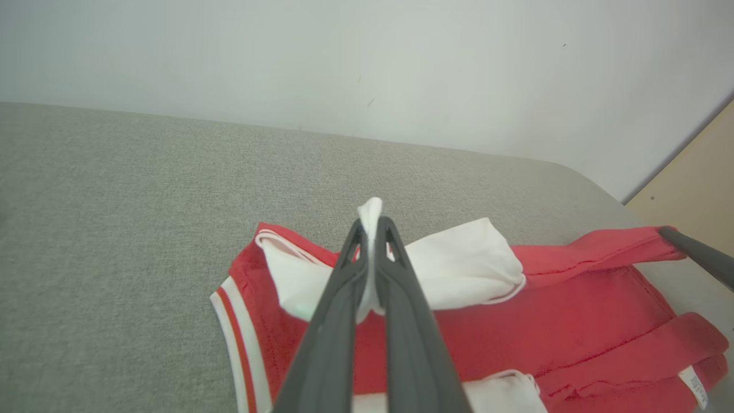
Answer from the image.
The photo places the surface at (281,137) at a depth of 324 millimetres.
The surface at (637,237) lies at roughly 286 millimetres from the camera.
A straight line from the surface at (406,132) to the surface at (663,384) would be 519 millimetres long.
